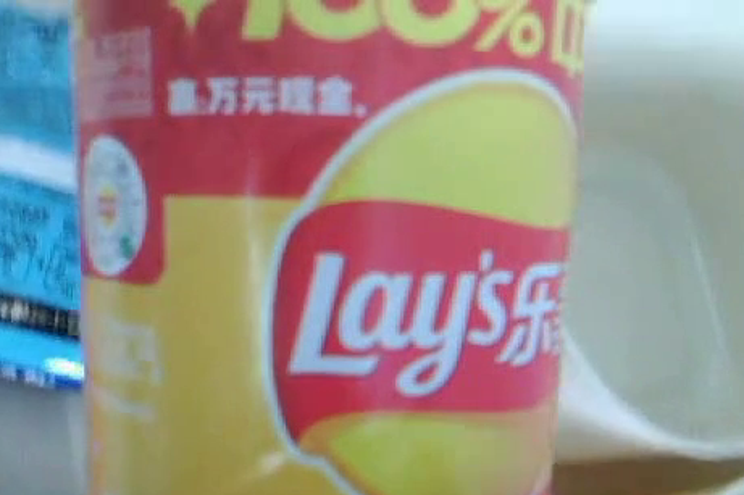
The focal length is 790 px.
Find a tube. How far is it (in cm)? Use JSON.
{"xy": [326, 403], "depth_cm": 7.7}
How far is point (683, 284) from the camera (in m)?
0.443
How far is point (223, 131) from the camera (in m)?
0.074
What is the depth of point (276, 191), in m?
0.074
